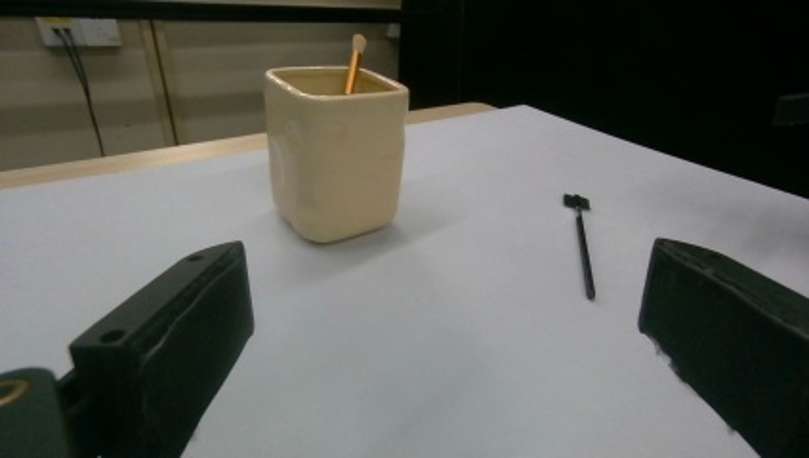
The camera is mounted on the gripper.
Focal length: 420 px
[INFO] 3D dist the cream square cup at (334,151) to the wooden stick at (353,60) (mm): 99
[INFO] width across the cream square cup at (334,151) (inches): 3.8
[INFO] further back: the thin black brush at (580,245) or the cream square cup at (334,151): thin black brush
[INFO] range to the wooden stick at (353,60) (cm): 32.0
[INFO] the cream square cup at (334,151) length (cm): 13.6
